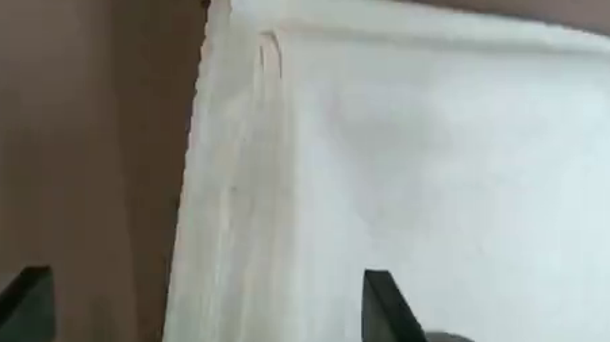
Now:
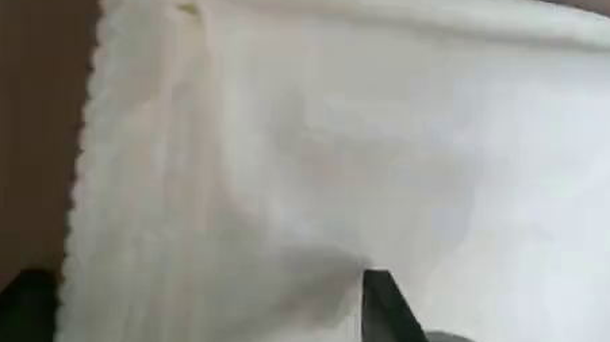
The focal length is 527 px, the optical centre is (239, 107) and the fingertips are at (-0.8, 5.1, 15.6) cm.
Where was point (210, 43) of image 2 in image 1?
[284, 57]
